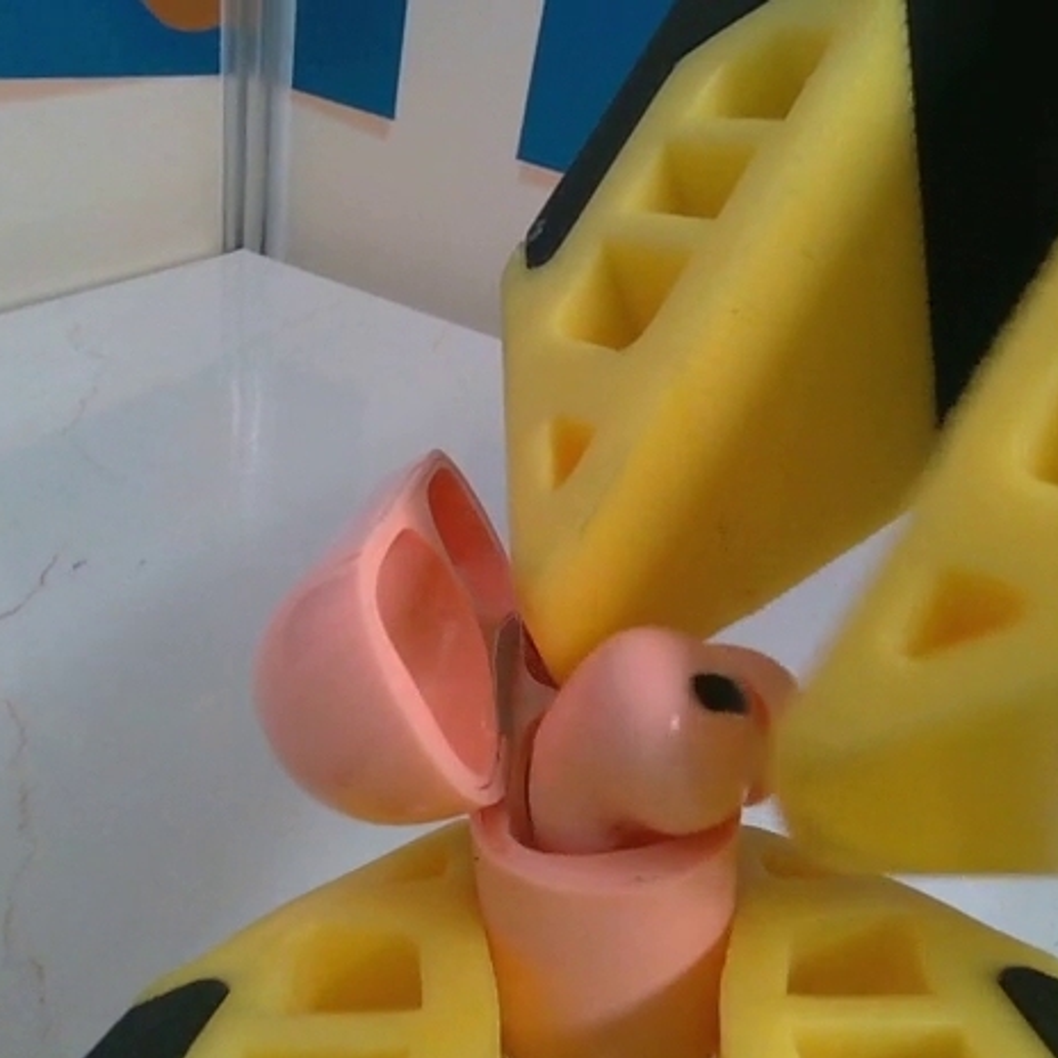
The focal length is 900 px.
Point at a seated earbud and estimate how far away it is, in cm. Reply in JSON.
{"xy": [650, 751], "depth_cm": 5.8}
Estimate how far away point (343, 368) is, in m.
0.615
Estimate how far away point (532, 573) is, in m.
0.067
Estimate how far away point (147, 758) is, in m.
0.314
